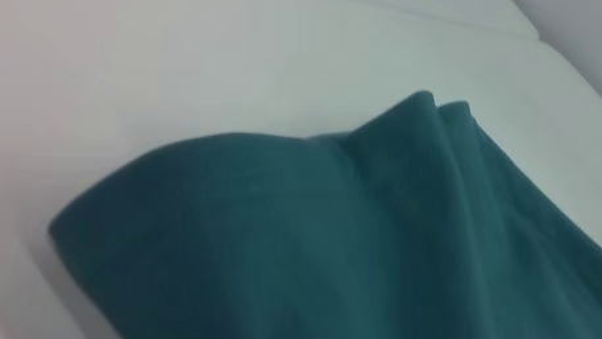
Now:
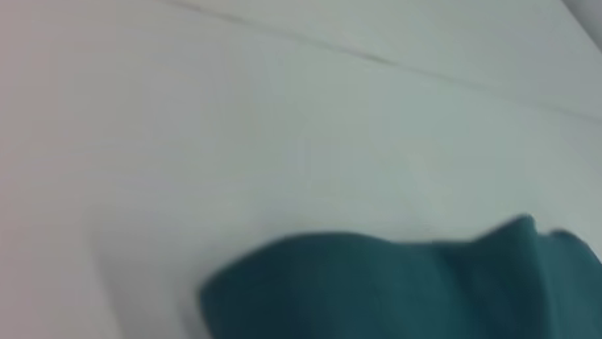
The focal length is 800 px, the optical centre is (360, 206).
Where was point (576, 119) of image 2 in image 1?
[440, 22]
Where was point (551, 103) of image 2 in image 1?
[409, 5]
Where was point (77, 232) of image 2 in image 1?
out of view
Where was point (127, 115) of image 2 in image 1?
out of view
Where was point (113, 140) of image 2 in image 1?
out of view
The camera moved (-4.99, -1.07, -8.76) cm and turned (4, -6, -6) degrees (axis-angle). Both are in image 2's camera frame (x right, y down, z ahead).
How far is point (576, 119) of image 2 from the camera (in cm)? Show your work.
In image 1: (440, 22)
Lens distortion: small
Without the rotation = (440, 22) rotated by (-4, 6, 6) degrees = (540, 91)
Parallax in x = 540 - 576 = -36 px
Pixels from centre = 540 - 360 = 180 px
Depth = (focal length * move right - pixels from centre * move ahead) / parallax = (800 * (-4.99) - 180 * (-8.76)) / (-36) = (-3992 - (-1576.8)) / (-36) = -2415.2 / (-36) = 67.1 cm
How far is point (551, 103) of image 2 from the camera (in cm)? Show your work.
In image 1: (409, 5)
Lens distortion: small
Without the rotation = (409, 5) rotated by (-4, 6, 6) degrees = (510, 72)
Parallax in x = 510 - 551 = -41 px
Pixels from centre = 510 - 360 = 150 px
Depth = (focal length * move right - pixels from centre * move ahead) / parallax = (800 * (-4.99) - 150 * (-8.76)) / (-41) = (-3992 - (-1314)) / (-41) = -2678 / (-41) = 65.3 cm
